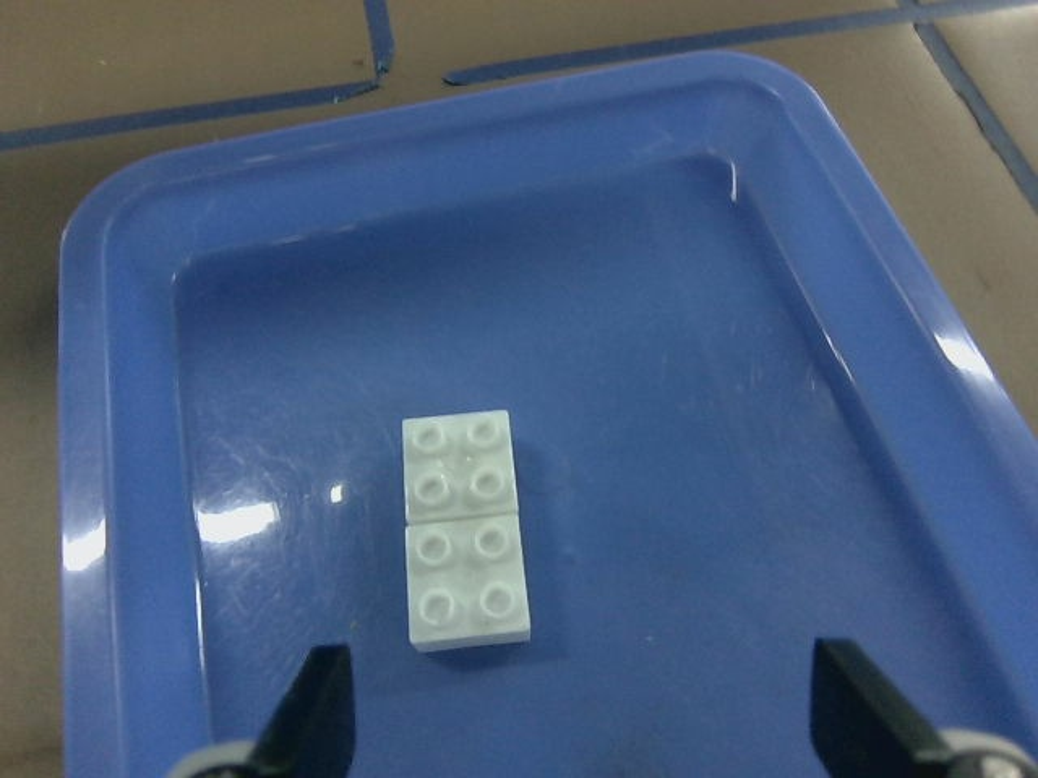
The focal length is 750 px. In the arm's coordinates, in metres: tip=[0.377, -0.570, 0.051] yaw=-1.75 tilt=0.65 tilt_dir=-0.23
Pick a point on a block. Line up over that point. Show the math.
Block: at (466, 579)
Going straight down, the gripper lands at: (560, 701)
Offset right in the picture ~ -0.027 m
Offset up in the picture ~ 0.030 m
Picture right, in the arm's axes = (cos(yaw), sin(yaw)) = (cos(-1.75), sin(-1.75)) = (-0.178, -0.984)
Picture up, in the arm's axes = (-sin(yaw), cos(yaw)) = (0.984, -0.178)
Move = offset right * picture right + offset up * picture up = -0.027 * (-0.178, -0.984) + 0.030 * (0.984, -0.178) = (0.034, 0.021) m
New position = tip + move = (0.377, -0.570) + (0.034, 0.021) = (0.411, -0.549) m
Length of the move = sqrt(0.034**2 + 0.021**2) = 0.040 m
Lined up before moving (within 0.02 m)? 0.040 >= 0.02, so no
